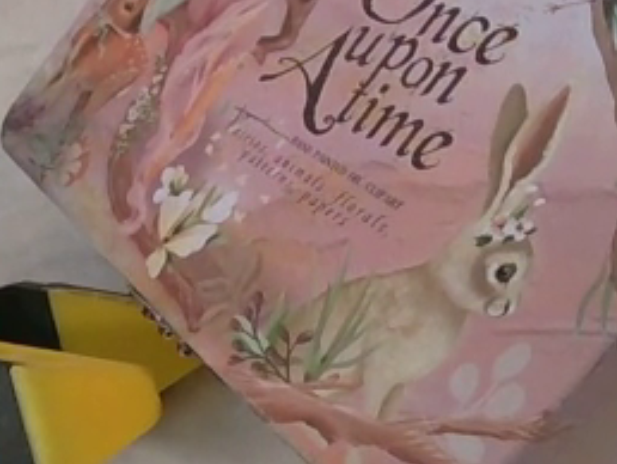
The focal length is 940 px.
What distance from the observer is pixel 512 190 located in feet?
0.651

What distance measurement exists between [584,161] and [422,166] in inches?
1.52

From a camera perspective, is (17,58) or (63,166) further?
(17,58)

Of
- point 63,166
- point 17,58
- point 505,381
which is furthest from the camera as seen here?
point 17,58

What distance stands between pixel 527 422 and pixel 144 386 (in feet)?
0.335

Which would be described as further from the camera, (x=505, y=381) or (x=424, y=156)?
(x=424, y=156)

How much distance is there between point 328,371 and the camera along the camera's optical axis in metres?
0.206

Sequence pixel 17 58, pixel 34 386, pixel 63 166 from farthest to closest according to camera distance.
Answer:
pixel 17 58 > pixel 63 166 > pixel 34 386

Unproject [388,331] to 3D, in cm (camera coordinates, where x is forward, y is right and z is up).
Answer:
(20.2, 1.7, -2.1)

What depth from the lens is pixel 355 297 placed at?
0.694 feet

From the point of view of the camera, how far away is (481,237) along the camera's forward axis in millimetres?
200

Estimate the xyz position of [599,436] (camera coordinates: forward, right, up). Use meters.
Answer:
(0.188, 0.057, -0.041)

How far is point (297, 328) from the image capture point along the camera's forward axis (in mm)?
217

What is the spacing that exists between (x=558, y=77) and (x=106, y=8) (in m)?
0.181

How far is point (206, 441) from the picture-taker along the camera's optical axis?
13.15 inches

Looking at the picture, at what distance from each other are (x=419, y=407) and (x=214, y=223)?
85 mm

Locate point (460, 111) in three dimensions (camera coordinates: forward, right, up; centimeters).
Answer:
(21.6, 3.3, 2.6)

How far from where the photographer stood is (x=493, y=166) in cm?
20.4

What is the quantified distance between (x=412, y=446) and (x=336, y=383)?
0.025 m

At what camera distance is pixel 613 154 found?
0.614ft

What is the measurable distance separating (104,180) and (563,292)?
0.156 metres

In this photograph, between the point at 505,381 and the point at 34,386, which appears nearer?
the point at 505,381

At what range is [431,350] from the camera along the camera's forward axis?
0.194 m
